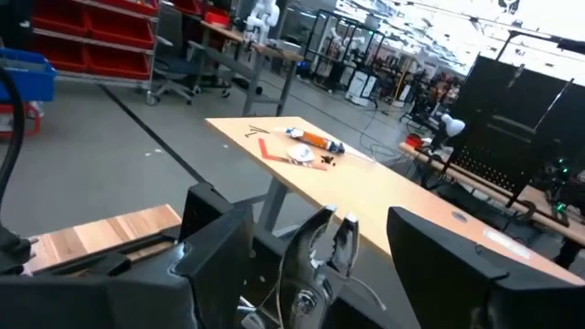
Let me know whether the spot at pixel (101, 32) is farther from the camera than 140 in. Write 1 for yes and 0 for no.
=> 0
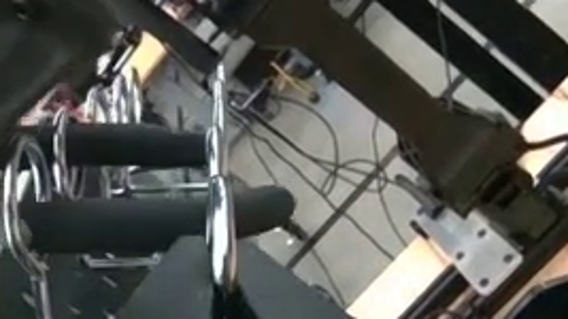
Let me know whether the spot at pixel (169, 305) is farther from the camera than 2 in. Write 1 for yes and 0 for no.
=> 1
